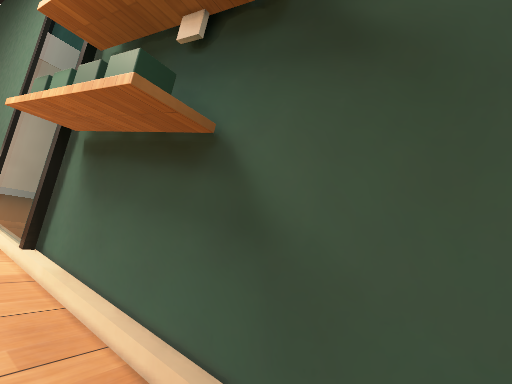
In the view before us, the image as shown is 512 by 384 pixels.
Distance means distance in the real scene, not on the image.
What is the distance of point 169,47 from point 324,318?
1.567 metres

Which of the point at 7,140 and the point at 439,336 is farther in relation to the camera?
the point at 7,140

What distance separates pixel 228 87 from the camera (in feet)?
3.924

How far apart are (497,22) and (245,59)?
0.840m

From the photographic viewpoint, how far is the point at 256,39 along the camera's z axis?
1.165m

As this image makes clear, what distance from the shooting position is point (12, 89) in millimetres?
3155

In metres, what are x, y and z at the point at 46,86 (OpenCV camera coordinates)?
(-1.180, -0.594, 1.507)

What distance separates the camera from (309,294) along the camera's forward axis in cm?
81.5

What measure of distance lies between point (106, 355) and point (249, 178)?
2.889 ft

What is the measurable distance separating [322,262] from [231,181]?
47.2cm

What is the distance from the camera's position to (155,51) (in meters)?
1.597

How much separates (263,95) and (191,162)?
1.435 ft

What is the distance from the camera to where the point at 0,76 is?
362.7cm

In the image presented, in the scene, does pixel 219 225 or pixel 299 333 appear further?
pixel 219 225

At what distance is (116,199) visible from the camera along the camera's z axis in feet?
4.885

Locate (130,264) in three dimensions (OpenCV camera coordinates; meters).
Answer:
(-0.612, 0.354, 1.304)

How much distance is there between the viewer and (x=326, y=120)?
2.973 feet

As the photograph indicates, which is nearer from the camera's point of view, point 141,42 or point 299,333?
point 299,333

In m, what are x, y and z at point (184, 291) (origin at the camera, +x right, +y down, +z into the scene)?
(-0.290, 0.403, 1.084)

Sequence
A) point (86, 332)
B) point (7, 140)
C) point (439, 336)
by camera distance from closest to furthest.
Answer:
point (439, 336), point (86, 332), point (7, 140)

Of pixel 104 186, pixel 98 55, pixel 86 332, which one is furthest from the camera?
pixel 98 55

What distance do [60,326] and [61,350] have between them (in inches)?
7.69

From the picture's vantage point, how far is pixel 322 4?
1016 millimetres
